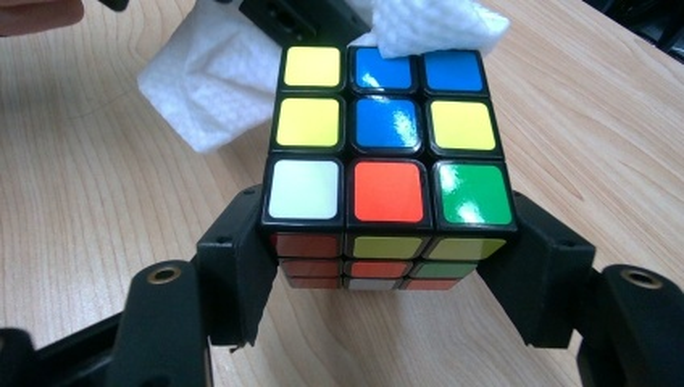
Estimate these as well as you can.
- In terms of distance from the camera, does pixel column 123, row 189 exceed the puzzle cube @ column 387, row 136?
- yes
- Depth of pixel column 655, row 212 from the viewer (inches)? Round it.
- 8in.
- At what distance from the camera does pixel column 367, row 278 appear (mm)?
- That's 97mm.
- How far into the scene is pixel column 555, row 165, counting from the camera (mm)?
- Roughly 205mm from the viewpoint.
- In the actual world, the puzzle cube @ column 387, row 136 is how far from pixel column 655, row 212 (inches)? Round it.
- Just about 8in.
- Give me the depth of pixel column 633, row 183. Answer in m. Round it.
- It's 0.20m away.
